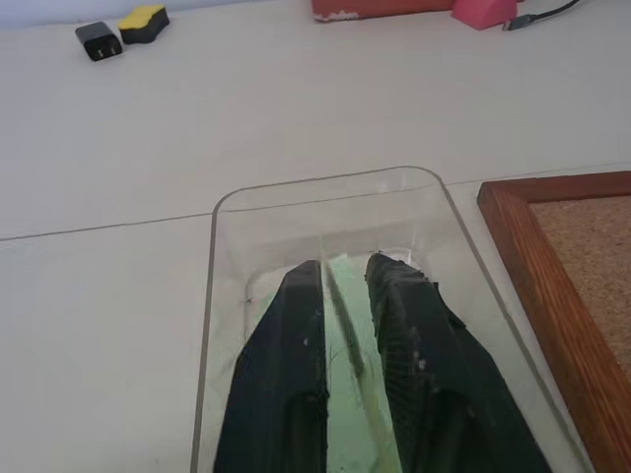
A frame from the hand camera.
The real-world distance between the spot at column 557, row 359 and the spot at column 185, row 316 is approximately 18 centimeters.
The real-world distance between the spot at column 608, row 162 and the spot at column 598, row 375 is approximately 16 centimeters.
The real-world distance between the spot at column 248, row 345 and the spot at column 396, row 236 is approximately 17 centimeters.
